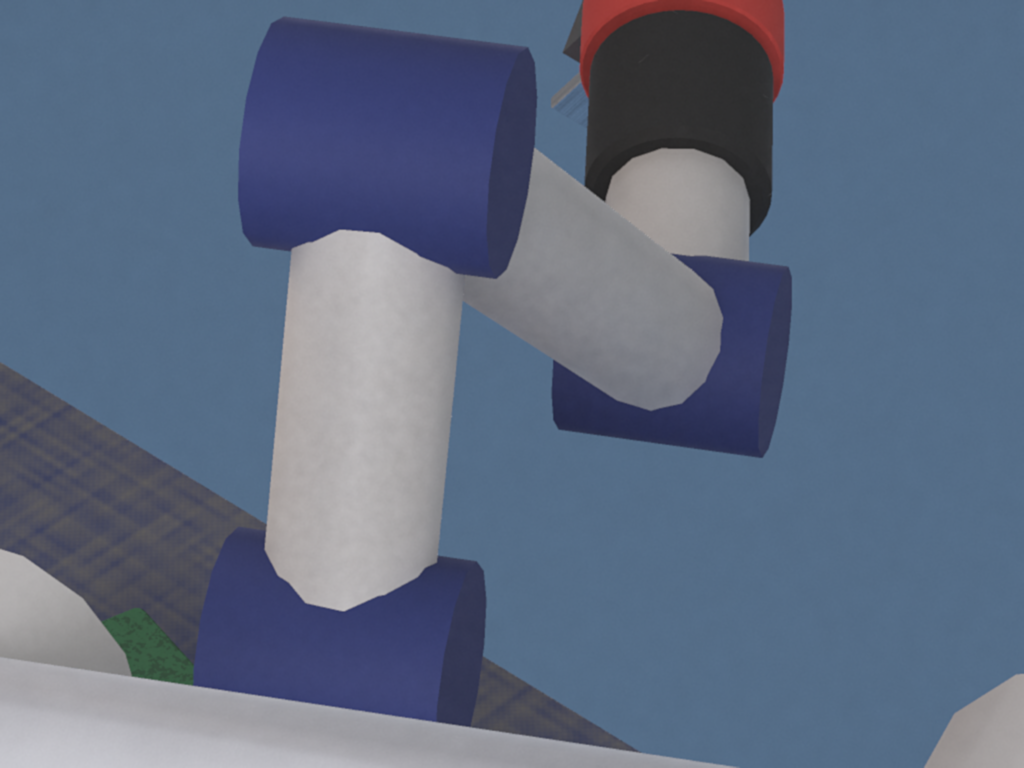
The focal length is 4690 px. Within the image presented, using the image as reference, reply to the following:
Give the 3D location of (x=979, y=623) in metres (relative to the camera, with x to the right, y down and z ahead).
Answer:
(0.294, 0.151, 2.957)

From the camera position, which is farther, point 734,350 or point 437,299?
point 734,350

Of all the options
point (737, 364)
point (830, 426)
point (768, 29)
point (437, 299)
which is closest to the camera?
point (437, 299)

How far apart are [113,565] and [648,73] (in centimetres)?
25.1

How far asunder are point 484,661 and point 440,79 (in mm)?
374

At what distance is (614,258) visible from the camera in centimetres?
139.9

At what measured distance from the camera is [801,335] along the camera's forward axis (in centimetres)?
319.2

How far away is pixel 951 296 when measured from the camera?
3.227 meters

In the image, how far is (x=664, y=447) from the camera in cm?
309.6

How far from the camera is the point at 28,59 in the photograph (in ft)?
11.335

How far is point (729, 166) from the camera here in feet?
5.187

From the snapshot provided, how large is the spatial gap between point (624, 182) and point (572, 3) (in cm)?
195.0

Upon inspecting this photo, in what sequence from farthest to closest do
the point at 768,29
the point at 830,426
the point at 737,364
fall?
the point at 830,426 > the point at 768,29 > the point at 737,364

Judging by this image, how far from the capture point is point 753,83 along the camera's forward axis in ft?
5.261

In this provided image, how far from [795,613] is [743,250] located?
4.643 feet

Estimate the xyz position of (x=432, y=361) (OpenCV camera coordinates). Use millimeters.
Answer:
(-22, -6, 1273)

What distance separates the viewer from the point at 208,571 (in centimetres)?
161.8

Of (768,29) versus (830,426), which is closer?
(768,29)

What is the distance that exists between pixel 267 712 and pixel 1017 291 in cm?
228.3

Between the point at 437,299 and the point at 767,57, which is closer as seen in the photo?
the point at 437,299

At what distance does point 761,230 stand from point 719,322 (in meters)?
1.782

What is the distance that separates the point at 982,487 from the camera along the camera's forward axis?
10.050 ft

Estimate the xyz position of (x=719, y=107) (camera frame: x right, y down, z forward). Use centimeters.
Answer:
(7.0, -9.3, 158.3)
